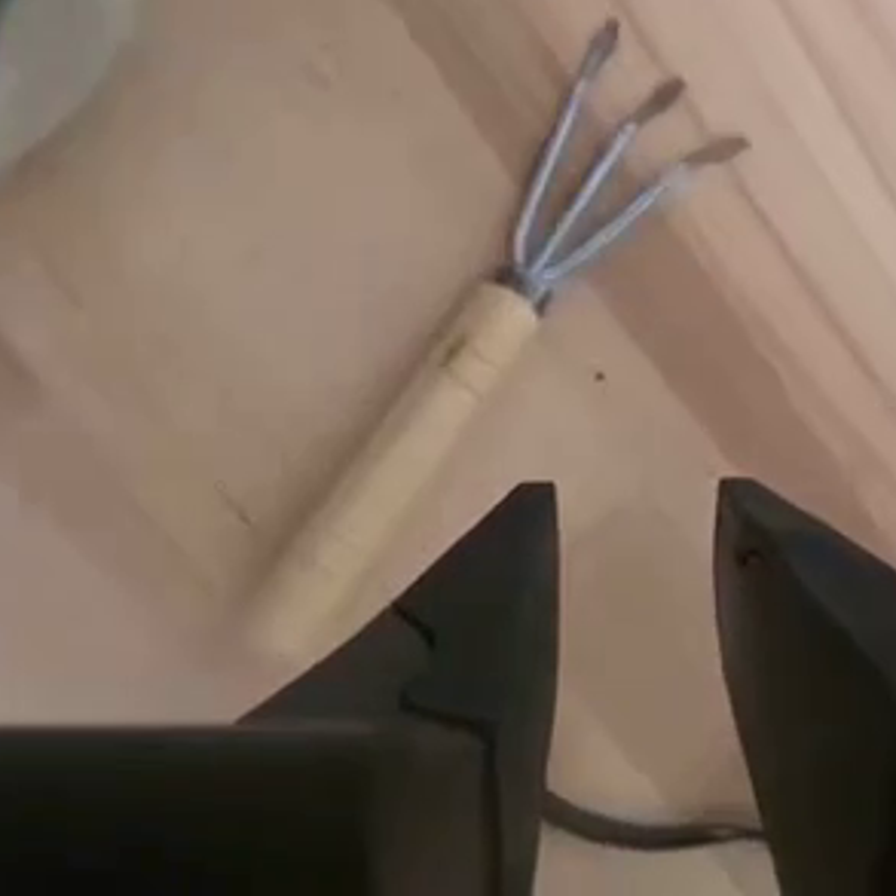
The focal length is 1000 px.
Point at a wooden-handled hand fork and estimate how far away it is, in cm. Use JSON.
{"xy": [344, 539], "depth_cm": 22.4}
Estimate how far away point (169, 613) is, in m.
0.212
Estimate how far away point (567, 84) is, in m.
0.244
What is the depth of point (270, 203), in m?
0.220
